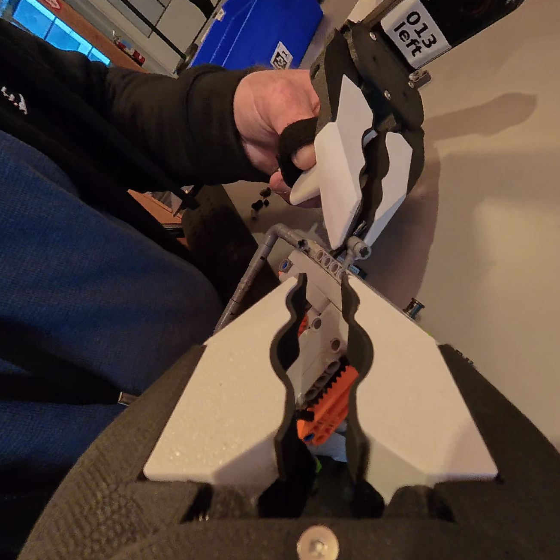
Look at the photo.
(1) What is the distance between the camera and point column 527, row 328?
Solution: around 0.179 meters
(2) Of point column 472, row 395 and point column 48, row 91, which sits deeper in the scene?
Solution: point column 48, row 91
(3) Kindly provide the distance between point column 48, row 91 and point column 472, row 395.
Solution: around 0.376 meters
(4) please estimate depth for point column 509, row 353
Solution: around 0.180 meters
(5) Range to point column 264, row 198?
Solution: around 0.491 meters
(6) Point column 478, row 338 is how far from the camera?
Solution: around 0.196 meters
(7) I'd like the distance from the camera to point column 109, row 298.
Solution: around 0.244 meters
